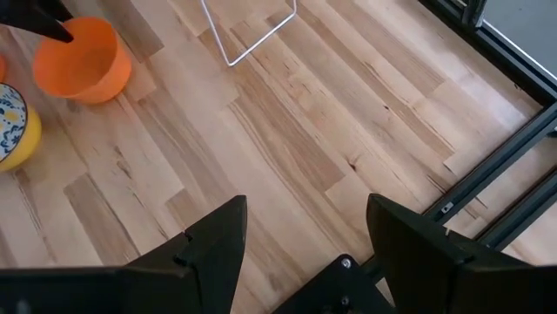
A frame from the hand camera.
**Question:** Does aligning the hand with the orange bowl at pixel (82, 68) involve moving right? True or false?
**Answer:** False

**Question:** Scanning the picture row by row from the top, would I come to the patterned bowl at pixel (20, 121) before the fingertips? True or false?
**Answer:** True

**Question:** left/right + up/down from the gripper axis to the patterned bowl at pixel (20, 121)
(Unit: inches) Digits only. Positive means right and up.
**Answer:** (-13.6, -1.0)

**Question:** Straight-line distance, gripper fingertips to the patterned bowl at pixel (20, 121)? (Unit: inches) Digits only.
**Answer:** 16.8

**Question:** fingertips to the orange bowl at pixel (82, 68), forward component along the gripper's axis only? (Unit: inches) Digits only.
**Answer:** 12.5

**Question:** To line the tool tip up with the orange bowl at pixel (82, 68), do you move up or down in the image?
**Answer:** up

